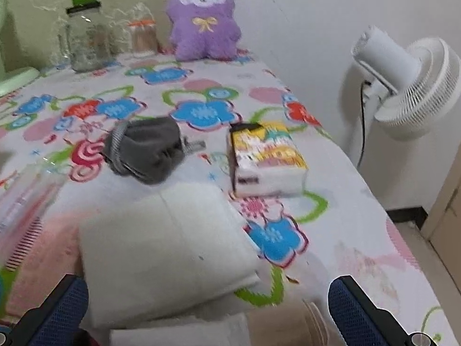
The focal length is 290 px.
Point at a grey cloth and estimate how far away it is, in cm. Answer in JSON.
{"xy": [145, 149], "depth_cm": 20.2}
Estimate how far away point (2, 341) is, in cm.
6.1
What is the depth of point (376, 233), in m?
0.173
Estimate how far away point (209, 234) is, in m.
0.145
